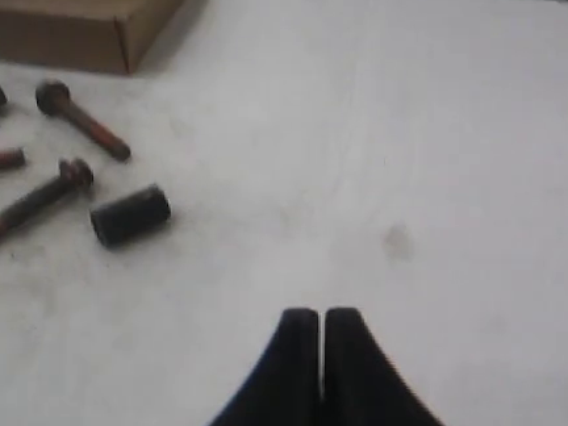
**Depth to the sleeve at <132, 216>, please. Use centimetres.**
about 33.3 cm

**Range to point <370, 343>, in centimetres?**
about 10.2 cm

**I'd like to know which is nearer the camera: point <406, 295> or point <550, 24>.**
point <406, 295>

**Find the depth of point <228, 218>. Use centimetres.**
about 34.4 cm

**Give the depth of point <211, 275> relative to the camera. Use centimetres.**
about 31.6 cm

